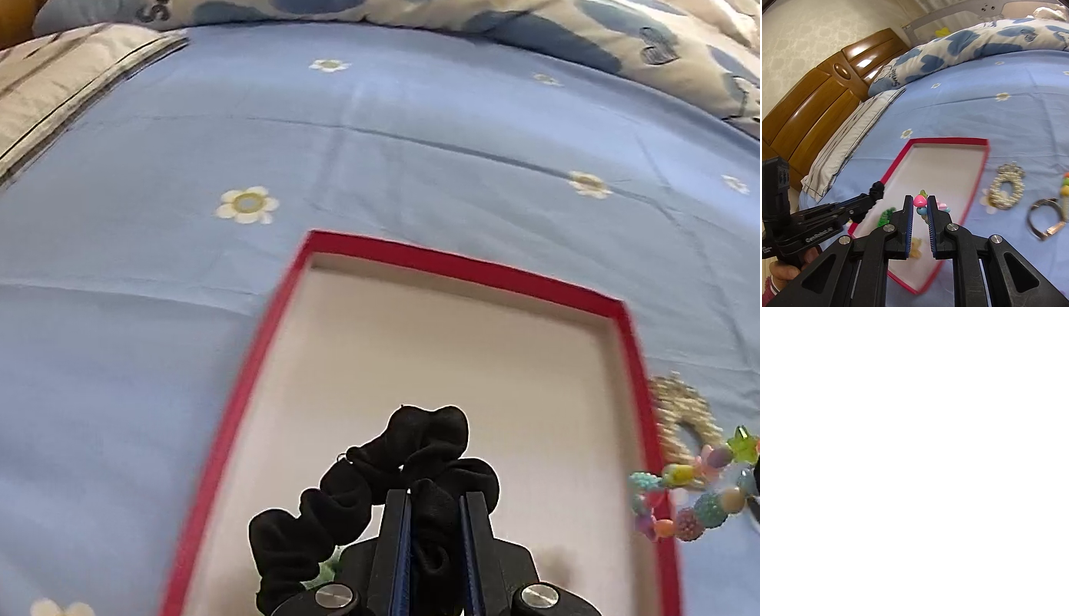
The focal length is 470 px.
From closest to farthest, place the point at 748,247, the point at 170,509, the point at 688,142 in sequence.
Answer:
the point at 170,509, the point at 748,247, the point at 688,142

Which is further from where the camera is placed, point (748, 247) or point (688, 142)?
point (688, 142)

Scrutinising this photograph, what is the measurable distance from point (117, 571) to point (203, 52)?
2.145ft

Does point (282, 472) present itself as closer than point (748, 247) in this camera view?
Yes

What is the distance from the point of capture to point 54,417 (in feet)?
0.690

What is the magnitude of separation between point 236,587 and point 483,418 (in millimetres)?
150

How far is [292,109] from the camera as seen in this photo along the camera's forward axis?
0.463 m

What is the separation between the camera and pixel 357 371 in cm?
25.5

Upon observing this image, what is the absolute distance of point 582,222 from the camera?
15.21 inches

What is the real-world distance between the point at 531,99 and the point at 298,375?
20.25 inches

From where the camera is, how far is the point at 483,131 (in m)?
0.475

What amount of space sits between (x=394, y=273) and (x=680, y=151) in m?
0.541

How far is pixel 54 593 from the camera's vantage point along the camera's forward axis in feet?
0.476

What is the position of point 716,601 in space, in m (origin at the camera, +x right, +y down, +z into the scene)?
(0.180, 0.153, 0.170)

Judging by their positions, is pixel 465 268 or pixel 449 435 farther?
pixel 465 268

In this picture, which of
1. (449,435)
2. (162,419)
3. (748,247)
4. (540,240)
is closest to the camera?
(449,435)

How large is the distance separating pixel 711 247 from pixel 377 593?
0.491 meters

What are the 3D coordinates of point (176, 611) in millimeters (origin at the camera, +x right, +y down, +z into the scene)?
(-82, 109, 140)

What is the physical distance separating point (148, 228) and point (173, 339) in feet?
0.374

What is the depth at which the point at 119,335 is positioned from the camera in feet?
0.829

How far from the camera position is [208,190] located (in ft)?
1.167

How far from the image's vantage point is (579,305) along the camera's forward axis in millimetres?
299

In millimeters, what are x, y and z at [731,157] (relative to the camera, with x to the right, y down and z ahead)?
(589, -295, 631)
